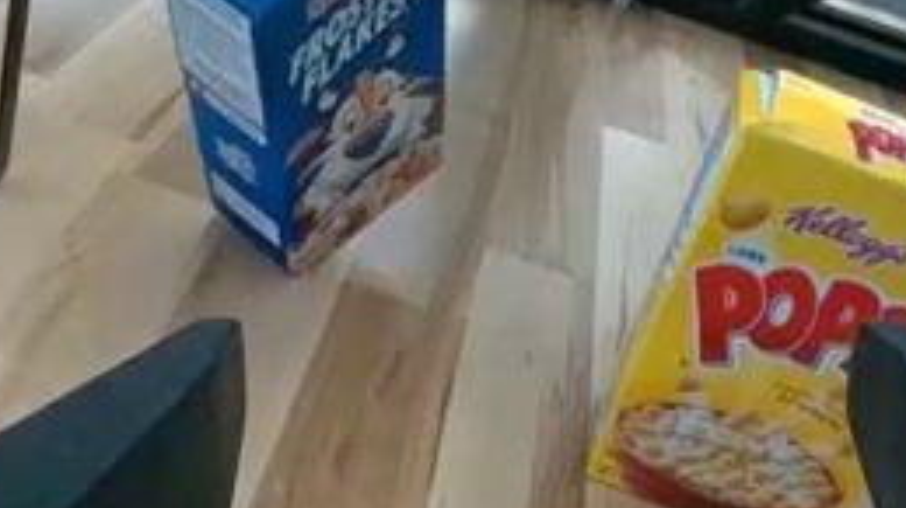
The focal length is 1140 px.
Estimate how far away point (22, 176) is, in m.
0.378
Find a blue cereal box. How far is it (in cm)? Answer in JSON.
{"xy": [306, 33], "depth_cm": 30.5}
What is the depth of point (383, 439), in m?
0.324
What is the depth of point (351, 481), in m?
0.306
